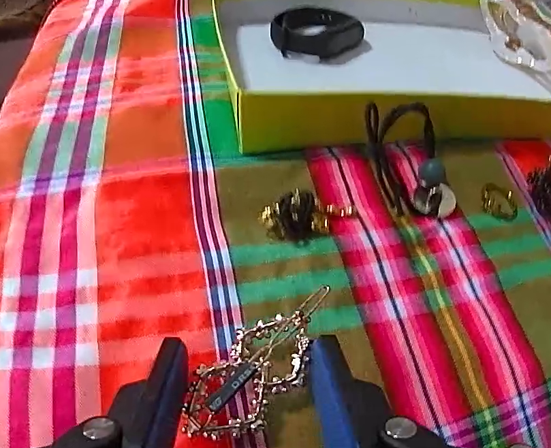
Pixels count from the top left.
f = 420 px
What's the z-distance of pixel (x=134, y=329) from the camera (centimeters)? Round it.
14 cm.
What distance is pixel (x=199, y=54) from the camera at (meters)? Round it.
Roughly 0.25 m.
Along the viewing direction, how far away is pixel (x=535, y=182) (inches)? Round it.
About 7 in.
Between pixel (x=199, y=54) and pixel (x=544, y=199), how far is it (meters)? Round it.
The distance is about 0.22 m.
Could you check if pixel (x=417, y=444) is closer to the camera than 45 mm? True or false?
False
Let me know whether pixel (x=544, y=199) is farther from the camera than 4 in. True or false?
True
